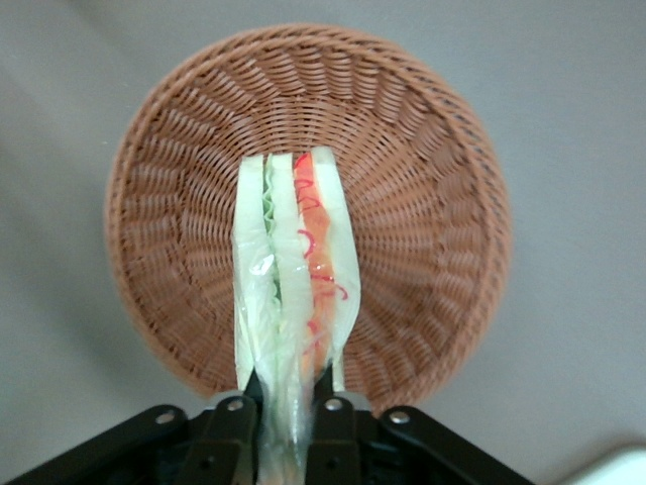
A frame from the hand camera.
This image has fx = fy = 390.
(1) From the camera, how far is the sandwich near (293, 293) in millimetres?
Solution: That's 139 millimeters.
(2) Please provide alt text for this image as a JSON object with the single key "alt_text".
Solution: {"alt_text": "A black gripper holds a plastic-wrapped sandwich over a round brown wicker basket on a grey surface."}
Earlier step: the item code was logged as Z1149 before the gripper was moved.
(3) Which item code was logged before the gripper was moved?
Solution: Z1149
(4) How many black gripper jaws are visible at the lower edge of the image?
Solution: Two jaws
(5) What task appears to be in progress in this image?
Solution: The gripper appears to be placing a wrapped sandwich into a basket or lifting it out.
